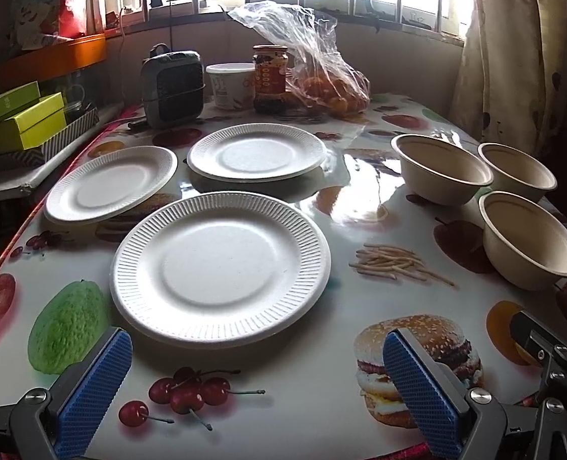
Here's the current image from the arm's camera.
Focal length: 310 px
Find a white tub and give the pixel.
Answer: (230, 85)
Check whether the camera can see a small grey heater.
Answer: Yes
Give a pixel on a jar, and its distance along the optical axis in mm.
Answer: (270, 76), 518 mm
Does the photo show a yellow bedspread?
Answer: No
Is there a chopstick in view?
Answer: No
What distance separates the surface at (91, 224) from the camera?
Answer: 280 mm
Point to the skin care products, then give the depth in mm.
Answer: No skin care products in this image
